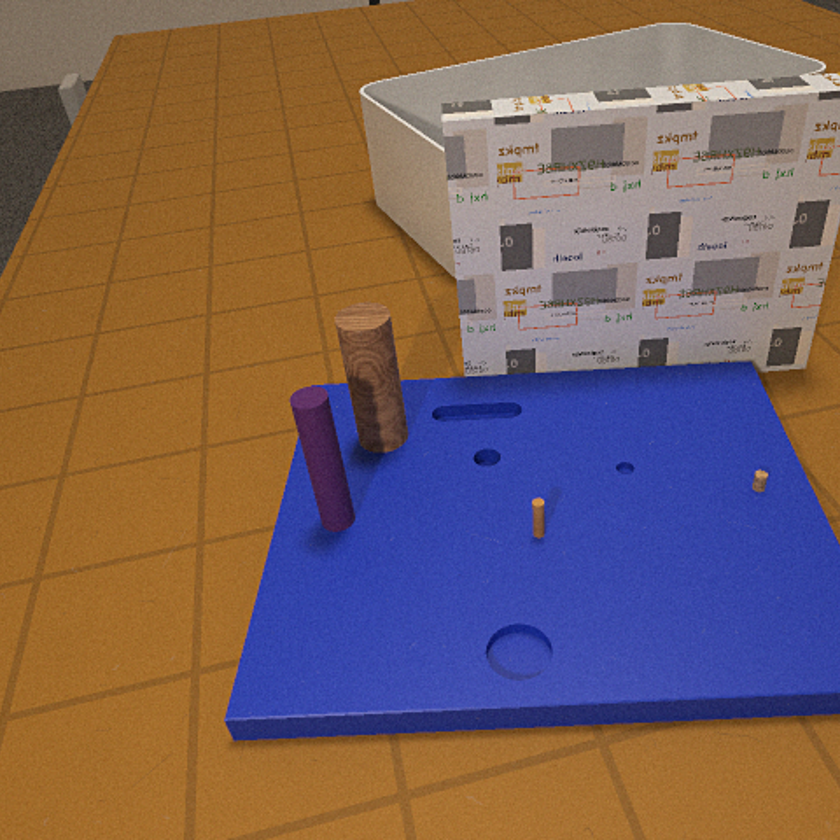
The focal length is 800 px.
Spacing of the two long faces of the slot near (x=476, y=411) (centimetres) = 1.1 centimeters
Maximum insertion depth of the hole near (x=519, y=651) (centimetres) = 0.5 centimeters
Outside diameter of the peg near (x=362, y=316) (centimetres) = 2.1 centimeters
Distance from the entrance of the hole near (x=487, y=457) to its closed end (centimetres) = 0.7 centimeters
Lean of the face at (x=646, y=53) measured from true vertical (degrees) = 0°
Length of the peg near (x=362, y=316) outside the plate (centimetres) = 5.9 centimeters
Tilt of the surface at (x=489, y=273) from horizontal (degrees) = 90°
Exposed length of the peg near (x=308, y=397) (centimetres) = 5.7 centimeters
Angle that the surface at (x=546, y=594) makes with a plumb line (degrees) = 90°
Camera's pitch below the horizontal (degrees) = 38°
